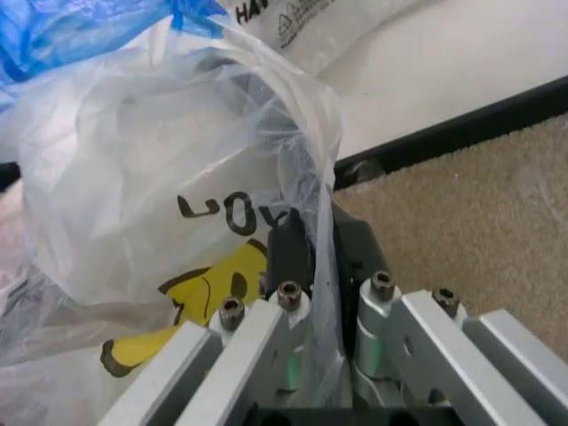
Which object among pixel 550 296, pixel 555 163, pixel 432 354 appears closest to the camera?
pixel 432 354

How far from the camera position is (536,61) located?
37.7 cm

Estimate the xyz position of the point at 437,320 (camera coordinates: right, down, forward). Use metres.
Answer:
(0.039, 0.020, 0.072)

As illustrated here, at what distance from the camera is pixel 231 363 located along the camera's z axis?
6.4 cm

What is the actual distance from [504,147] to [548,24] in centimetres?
12.6

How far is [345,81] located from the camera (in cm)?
40.7

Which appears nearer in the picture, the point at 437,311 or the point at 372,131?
the point at 437,311

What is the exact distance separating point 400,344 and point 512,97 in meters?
0.469

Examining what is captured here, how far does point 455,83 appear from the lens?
401 millimetres

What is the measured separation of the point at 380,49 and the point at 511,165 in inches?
9.17

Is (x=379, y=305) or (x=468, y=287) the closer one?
(x=379, y=305)

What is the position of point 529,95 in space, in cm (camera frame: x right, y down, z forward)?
(34.9, -12.7, 40.3)

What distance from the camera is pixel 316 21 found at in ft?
1.120

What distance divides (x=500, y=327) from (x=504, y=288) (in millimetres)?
366

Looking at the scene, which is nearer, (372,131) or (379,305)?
(379,305)

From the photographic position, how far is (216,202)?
160 mm

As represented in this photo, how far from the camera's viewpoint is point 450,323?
0.071 metres

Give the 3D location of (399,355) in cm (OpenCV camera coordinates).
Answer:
(3.3, 3.0, 8.1)

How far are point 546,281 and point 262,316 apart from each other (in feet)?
1.366

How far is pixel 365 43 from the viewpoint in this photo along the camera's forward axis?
0.372 meters

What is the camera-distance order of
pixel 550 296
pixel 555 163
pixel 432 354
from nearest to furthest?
pixel 432 354, pixel 550 296, pixel 555 163

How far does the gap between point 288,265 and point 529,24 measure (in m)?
0.432

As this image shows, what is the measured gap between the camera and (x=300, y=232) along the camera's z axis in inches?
4.56
